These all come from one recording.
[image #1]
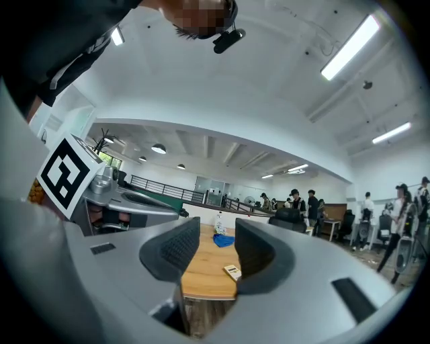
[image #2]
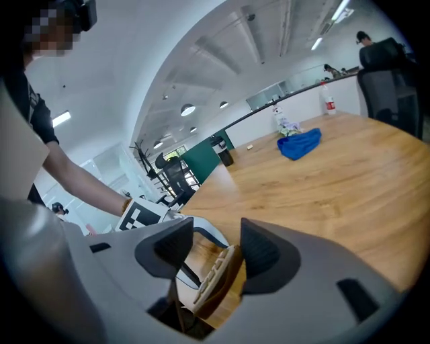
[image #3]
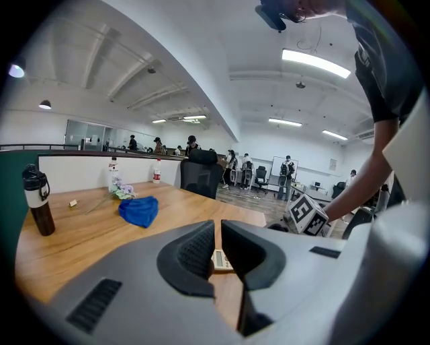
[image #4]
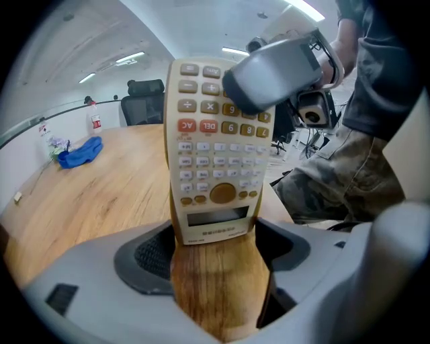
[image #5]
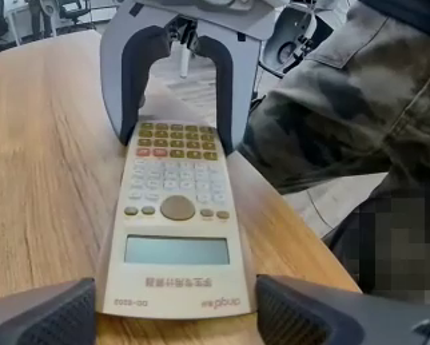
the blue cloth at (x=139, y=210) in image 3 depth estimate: 0.38 m
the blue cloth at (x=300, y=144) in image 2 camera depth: 0.35 m
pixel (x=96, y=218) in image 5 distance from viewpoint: 0.11 m
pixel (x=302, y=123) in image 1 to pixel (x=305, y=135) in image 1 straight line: 0.36 m
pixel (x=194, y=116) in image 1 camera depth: 1.71 m
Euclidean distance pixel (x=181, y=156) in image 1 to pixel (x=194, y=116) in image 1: 4.00 m
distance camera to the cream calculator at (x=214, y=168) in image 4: 0.07 m
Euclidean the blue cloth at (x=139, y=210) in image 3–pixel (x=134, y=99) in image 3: 5.79 m
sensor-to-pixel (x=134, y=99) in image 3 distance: 3.41 m
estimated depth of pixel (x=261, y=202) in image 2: 0.26 m
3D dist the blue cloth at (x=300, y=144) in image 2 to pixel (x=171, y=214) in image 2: 0.51 m
